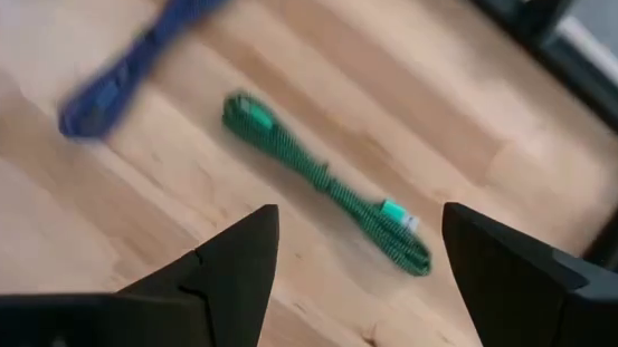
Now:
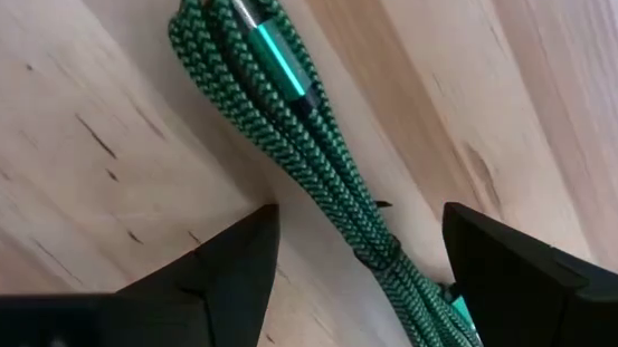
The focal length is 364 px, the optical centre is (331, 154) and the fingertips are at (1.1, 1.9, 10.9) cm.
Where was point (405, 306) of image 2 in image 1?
[353, 212]
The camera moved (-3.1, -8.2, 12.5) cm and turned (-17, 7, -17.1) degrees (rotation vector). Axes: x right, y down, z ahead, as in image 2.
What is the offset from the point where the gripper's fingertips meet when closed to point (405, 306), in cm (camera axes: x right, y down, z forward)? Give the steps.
Match in image 1: (353, 212)
Lens distortion: small
Without the rotation = (353, 212) rotated by (17, -7, 17.1) degrees = (307, 102)
Disparity in y = 102 − 306 = -204 px
Pixels from centre = 102 − 154 = -52 px
Depth = (focal length × move down − pixels from centre × move ahead) ÷ disparity = (364 × (-8.2) − (-52) × 12.5) ÷ (-204) = (-2984.8 − (-650)) ÷ (-204) = -2334.8 ÷ (-204) = 11.4 cm
Right of the camera = (x − centre x) × depth ÷ focal length = (405 − 331) × 11.4 ÷ 364 = 2.3 cm
Down from the camera = (y − centre y) × depth ÷ focal length = (306 − 154) × 11.4 ÷ 364 = 4.8 cm
Offset = (right, down, depth) − fingertips = (2.3, 4.8, 11.4) − (1.1, 1.9, 10.9) = (1.2, 2.9, 0.5) cm
Is that point where the fingertips would close? no
